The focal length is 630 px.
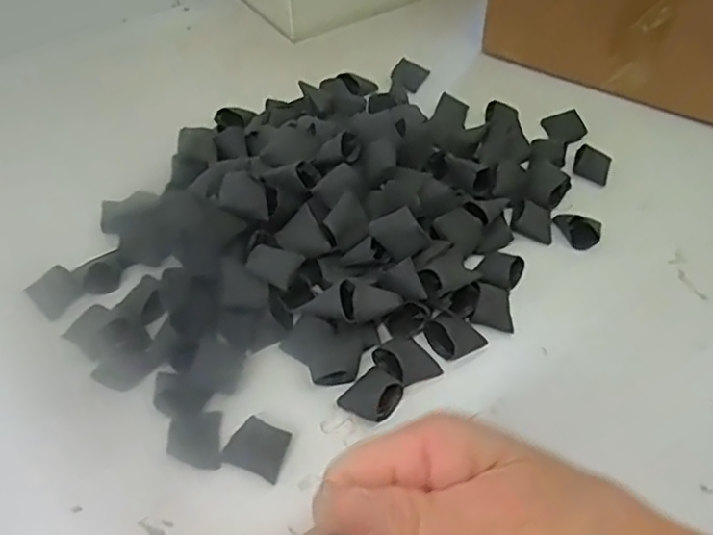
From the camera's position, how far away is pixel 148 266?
0.544m

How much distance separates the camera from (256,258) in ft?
1.605

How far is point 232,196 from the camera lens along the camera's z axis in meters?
0.487

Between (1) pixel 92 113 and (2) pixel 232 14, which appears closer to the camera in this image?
(1) pixel 92 113

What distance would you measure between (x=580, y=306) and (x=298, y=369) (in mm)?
241

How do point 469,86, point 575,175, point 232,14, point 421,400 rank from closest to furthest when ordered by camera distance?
point 421,400, point 575,175, point 469,86, point 232,14

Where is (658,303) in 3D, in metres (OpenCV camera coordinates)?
(0.249, 0.030, 0.520)

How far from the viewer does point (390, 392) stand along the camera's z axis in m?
0.451

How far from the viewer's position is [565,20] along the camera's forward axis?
0.677 meters

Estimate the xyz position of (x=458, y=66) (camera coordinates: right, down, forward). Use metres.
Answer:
(0.120, -0.237, 0.743)

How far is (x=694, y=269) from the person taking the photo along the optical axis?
1.804 ft

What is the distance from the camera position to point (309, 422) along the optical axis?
0.453 m

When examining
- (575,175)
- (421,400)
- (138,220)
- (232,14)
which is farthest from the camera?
(232,14)

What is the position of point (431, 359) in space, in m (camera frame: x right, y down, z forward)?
(0.058, 0.071, 0.485)

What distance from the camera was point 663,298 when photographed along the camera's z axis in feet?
1.722

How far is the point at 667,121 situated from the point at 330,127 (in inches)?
14.40

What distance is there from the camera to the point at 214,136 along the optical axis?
0.586 metres

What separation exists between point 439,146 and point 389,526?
522 millimetres

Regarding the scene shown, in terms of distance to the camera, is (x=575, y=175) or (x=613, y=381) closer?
(x=613, y=381)

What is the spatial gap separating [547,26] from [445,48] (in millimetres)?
130

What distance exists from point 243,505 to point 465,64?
0.551m

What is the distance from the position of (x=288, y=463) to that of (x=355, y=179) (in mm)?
227

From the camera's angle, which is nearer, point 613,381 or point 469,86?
point 613,381
